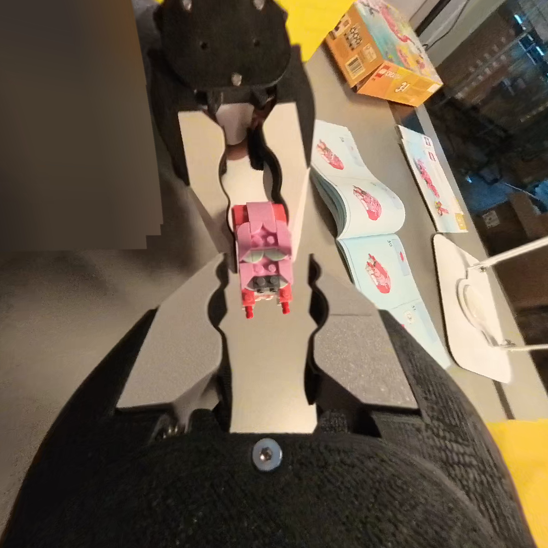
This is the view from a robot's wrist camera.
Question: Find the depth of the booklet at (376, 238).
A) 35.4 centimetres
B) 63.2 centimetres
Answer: A

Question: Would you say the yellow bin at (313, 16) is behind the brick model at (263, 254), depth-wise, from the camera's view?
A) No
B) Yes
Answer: B

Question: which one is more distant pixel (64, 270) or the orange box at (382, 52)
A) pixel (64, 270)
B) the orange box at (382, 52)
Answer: B

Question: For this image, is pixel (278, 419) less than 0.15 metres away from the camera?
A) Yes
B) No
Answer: B

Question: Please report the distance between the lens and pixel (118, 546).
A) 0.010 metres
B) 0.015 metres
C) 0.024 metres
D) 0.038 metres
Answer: D

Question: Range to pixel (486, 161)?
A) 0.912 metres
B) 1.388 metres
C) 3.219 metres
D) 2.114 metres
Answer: C

